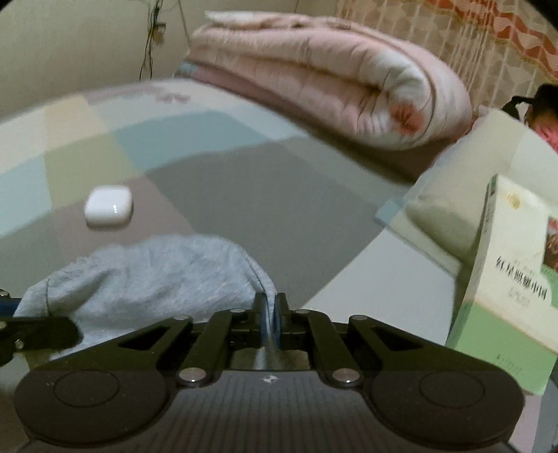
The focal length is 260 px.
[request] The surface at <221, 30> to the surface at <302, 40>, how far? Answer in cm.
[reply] About 33.0 cm apart.
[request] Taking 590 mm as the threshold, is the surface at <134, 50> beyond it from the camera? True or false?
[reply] True
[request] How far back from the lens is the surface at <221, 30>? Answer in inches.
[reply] Depth: 21.5 in.
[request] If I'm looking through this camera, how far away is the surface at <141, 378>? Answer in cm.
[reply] Close to 4.9 cm.
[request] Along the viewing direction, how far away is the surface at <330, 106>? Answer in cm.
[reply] Looks like 42.2 cm.
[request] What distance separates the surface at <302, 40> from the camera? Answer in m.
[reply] About 0.384 m from the camera.
